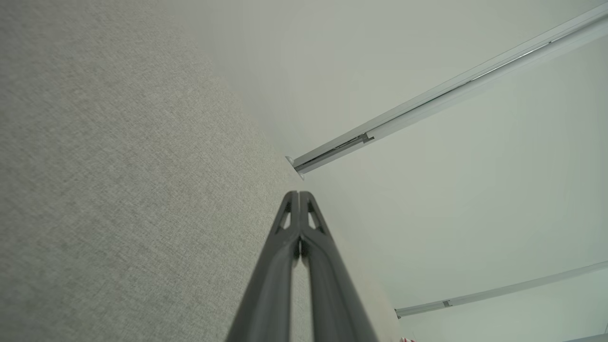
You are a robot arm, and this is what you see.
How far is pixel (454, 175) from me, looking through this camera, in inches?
Close to 29.9 in.
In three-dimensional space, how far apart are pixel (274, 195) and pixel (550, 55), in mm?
It's about 752 mm.
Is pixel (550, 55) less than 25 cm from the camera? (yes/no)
no
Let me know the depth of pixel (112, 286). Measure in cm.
That's 12.2 cm.
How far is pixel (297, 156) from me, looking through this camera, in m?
About 0.772 m from the camera.
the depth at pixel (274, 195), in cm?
Approximately 31.1 cm.
